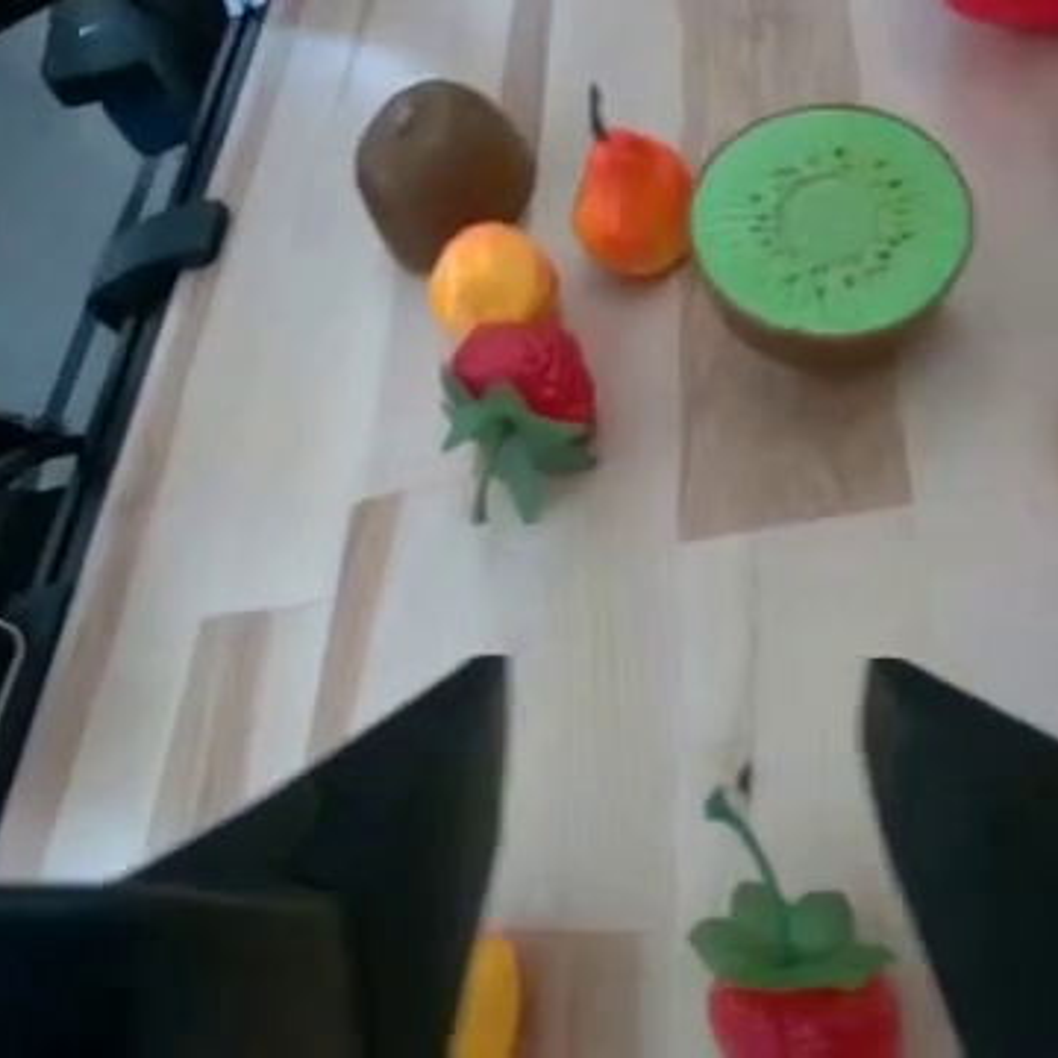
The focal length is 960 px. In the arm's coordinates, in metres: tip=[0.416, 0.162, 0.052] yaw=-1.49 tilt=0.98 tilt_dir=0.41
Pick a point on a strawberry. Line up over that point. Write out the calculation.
Strawberry: pixel (794, 965)
Where the gripper would land: (825, 821)
Error right in the image: about -0.003 m
Error up in the image: about -0.024 m
Image right, in the arm's axes = (cos(yaw), sin(yaw)) = (cos(-1.49), sin(-1.49)) = (0.081, -0.997)
Image up, in the arm's axes = (-sin(yaw), cos(yaw)) = (0.997, 0.081)
Move = error right * image right + error up * image up = -0.003 * (0.081, -0.997) + (-0.024) * (0.997, 0.081) = (-0.024, 0.001) m
New position = tip + move = (0.416, 0.162) + (-0.024, 0.001) = (0.392, 0.163) m
Distance to move = sqrt((-0.024)^2 + 0.001^2) = 0.024 m
Lined up before the move (within 0.02 m)? 0.024 >= 0.02, so no
